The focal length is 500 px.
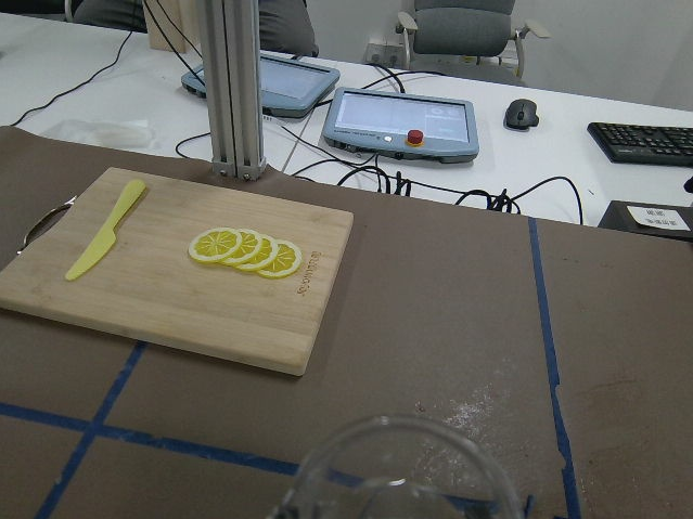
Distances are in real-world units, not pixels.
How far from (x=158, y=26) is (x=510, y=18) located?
1.499 metres

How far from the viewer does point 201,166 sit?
2.267 feet

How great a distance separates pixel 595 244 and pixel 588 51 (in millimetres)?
2066

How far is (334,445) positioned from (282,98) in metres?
0.799

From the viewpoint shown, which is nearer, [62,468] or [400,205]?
[62,468]

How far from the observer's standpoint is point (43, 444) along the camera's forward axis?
0.403m

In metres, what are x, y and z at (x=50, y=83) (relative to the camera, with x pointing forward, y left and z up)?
(1.076, 0.637, 0.379)

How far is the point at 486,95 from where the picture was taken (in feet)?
3.899

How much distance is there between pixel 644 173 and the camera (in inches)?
38.67

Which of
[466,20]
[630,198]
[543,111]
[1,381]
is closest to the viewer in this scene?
[1,381]

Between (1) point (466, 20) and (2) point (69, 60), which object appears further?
(1) point (466, 20)

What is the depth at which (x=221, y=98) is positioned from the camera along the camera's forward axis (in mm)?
604

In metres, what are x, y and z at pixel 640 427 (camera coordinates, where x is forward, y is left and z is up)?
(0.455, -0.268, -0.153)

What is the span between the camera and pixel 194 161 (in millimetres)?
700

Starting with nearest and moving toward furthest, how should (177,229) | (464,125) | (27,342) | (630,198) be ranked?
(27,342) → (177,229) → (630,198) → (464,125)

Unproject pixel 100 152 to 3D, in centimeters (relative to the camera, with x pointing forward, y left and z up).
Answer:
(71.2, 34.9, 15.3)

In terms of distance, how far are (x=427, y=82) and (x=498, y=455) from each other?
987mm

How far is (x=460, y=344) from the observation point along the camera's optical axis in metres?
0.510

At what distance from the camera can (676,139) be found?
3.487ft

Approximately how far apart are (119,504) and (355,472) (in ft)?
0.589

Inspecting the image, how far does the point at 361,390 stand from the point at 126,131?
715mm

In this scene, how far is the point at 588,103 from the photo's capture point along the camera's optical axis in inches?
47.24
